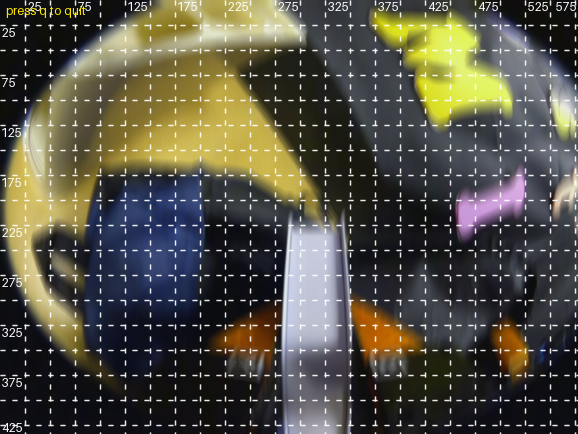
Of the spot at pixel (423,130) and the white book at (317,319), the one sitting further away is the spot at pixel (423,130).
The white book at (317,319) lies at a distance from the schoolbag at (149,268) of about 116 mm.
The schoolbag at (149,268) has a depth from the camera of 114 mm.
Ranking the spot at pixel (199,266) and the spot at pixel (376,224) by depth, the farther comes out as the spot at pixel (376,224).
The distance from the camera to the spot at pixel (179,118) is 210 mm.
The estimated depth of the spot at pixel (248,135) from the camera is 341 mm.
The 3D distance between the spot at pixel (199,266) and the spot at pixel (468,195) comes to 598 mm.
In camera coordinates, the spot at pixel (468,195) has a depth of 380 mm.
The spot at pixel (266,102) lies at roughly 376 mm from the camera.
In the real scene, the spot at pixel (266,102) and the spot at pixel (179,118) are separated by 233 mm, point to point.
